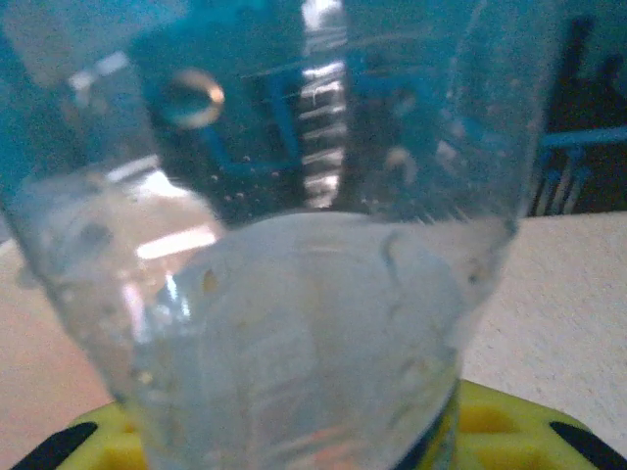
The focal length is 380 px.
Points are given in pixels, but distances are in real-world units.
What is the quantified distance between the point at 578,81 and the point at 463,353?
0.338 meters

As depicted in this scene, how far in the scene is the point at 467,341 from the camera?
1.616 feet

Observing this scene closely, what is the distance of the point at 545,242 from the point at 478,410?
0.573 meters

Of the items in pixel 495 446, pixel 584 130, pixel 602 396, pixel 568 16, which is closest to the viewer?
pixel 495 446

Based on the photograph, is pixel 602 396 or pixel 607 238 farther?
pixel 607 238

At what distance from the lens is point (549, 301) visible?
1.635 feet

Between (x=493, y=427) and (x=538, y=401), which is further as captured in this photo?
(x=538, y=401)

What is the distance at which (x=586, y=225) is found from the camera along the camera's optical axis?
55.1 cm

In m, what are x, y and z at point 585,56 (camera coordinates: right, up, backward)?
(0.276, 0.187, -0.388)

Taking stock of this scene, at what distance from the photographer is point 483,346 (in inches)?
19.03

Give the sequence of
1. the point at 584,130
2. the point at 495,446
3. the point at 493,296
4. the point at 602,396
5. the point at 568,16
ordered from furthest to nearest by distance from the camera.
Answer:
the point at 493,296 > the point at 584,130 > the point at 602,396 > the point at 568,16 > the point at 495,446

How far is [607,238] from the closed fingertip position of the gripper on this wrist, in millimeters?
601

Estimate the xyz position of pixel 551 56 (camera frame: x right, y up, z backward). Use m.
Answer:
(0.244, 0.189, -0.393)

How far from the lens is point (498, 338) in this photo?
0.485m

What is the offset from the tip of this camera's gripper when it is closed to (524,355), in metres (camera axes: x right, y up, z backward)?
(0.256, -0.109, -0.373)

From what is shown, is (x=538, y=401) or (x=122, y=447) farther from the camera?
(x=538, y=401)

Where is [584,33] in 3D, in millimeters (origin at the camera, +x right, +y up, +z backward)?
(264, 201, -372)

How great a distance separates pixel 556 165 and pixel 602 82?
11.9 cm

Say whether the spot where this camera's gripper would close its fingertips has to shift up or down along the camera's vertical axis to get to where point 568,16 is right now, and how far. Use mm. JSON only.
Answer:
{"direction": "up", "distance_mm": 247}

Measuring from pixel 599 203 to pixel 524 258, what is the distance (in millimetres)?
135

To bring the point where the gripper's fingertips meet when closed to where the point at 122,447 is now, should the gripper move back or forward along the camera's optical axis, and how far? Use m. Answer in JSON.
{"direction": "back", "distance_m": 0.037}

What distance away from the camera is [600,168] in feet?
1.628

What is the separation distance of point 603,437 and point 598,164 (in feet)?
1.066

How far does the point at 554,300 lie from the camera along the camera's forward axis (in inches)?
19.59

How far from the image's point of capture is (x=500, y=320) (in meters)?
0.498

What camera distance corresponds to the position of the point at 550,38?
14.96 inches

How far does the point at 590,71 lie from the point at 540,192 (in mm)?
180
